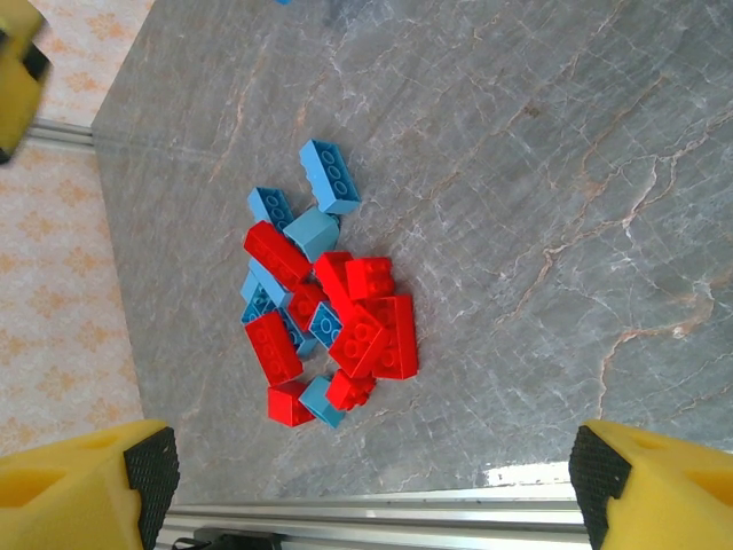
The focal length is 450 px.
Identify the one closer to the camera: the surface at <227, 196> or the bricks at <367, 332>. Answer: The bricks at <367, 332>
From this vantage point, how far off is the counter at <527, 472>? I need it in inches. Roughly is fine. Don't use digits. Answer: Twelve inches
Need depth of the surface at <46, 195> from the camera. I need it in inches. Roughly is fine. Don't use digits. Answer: Thirty-three inches
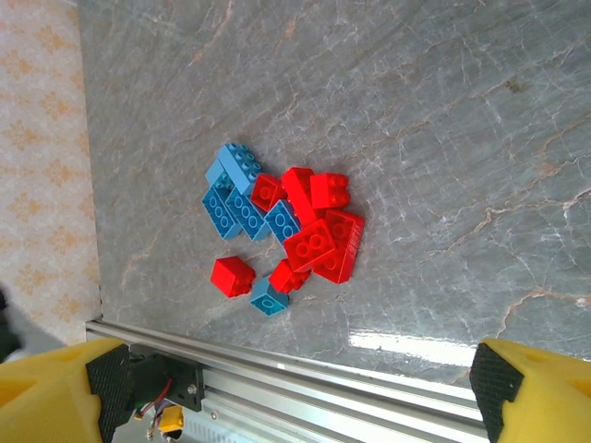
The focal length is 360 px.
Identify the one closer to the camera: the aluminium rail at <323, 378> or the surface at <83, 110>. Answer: The aluminium rail at <323, 378>
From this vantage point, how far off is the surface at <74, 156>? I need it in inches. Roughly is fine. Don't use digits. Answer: Thirty-one inches
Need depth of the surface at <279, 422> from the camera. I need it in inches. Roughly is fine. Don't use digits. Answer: Seventeen inches
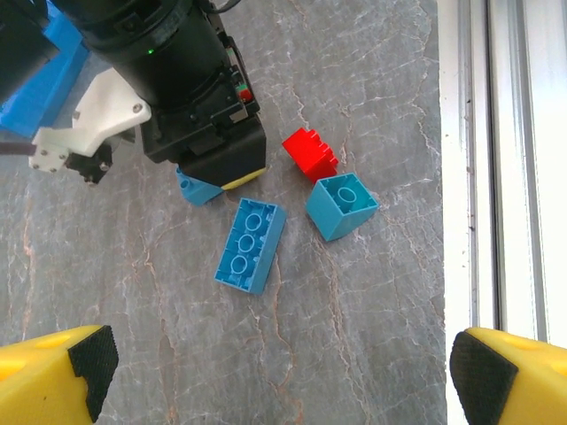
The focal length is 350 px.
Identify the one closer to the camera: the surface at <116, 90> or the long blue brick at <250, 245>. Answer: The surface at <116, 90>
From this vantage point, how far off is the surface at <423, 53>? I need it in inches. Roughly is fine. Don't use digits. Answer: Ten inches
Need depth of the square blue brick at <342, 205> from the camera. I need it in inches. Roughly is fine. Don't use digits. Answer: Nine inches
